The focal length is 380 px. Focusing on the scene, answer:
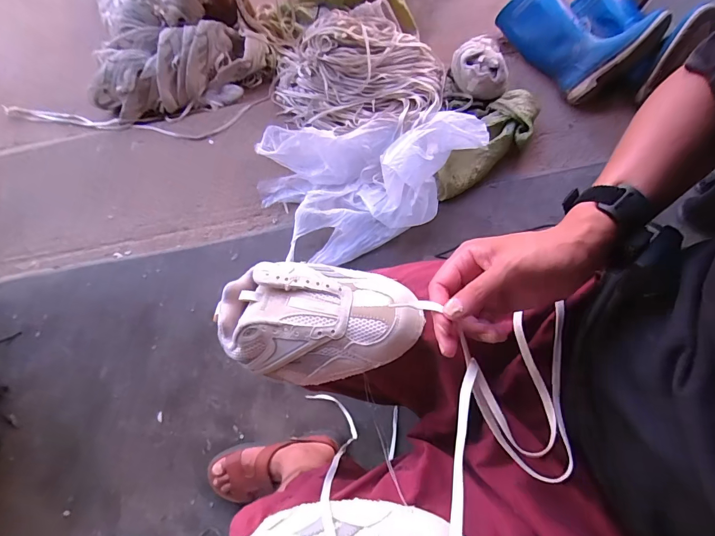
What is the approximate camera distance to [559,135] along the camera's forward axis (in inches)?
35.97

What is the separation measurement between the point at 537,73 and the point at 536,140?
0.174m

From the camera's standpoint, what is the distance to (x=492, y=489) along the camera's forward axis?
36.5cm

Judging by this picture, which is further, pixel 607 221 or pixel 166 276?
pixel 166 276

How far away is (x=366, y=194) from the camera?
889 millimetres

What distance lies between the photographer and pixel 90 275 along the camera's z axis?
0.904 m

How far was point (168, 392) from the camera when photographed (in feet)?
2.728

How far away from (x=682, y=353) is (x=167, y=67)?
3.743ft

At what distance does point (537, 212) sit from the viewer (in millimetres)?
887

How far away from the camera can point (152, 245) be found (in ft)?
3.046

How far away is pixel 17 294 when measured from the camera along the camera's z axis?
2.957 ft

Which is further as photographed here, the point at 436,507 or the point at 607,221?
the point at 436,507

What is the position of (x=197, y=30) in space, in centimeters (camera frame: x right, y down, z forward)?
(-39.7, -59.1, 95.0)

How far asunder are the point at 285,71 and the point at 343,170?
353 mm

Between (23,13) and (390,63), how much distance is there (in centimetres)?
112.1

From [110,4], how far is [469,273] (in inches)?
48.39

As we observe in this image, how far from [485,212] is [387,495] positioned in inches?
27.17

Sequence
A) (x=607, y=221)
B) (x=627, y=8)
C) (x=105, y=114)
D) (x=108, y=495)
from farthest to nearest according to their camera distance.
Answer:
(x=105, y=114)
(x=627, y=8)
(x=108, y=495)
(x=607, y=221)

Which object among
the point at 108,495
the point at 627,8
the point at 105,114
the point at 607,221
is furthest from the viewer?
the point at 105,114

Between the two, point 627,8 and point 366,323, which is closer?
point 366,323

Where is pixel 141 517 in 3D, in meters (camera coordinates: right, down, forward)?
(-0.436, 0.504, 0.771)

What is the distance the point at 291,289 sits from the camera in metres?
0.402

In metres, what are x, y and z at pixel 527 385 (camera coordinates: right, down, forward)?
(0.172, 0.120, 0.388)
